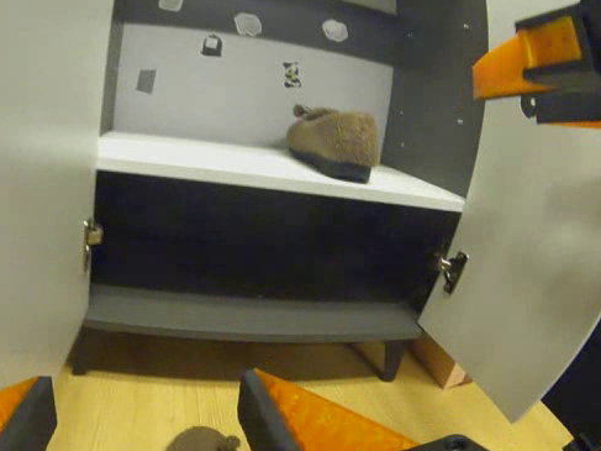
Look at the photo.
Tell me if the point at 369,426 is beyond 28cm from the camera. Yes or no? No
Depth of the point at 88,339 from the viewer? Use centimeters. 46.6
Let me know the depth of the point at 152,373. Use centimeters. 51.4
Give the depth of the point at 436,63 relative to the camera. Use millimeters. 608
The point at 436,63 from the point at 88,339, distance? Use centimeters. 73.5
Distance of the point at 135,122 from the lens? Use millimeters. 625
